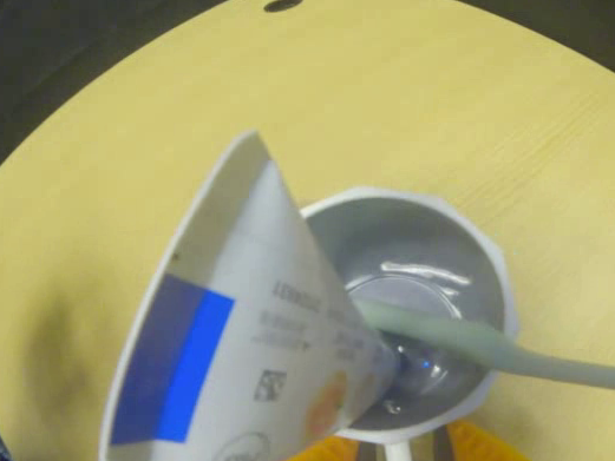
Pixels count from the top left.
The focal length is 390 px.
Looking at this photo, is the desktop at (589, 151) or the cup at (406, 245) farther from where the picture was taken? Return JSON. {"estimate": "desktop"}
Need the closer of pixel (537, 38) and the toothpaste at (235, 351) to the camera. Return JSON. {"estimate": "toothpaste at (235, 351)"}
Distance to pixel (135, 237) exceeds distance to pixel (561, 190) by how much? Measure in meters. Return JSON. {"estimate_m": 0.092}
